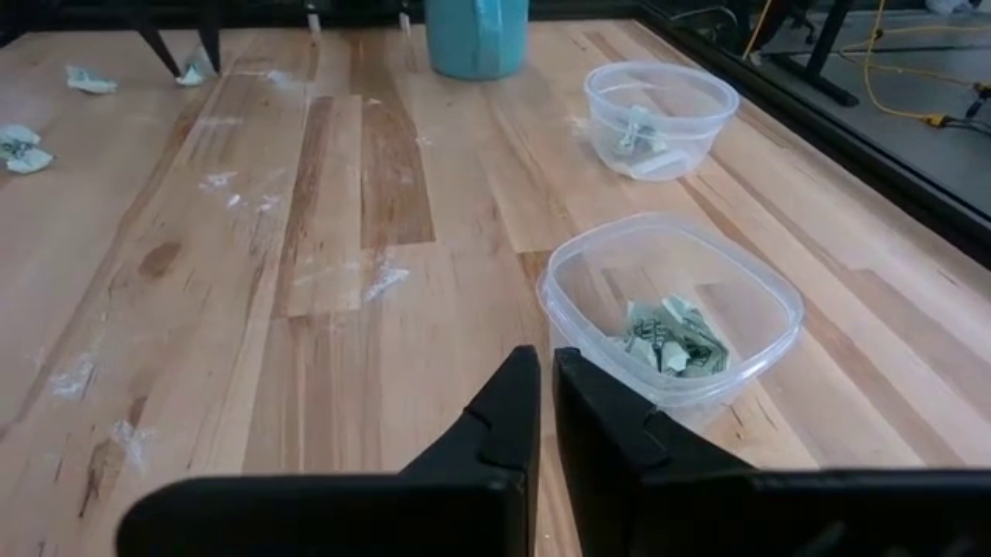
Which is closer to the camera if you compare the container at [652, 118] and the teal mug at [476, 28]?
container
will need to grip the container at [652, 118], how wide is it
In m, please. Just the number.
0.089
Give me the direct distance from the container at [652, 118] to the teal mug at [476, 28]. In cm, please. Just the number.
21.8
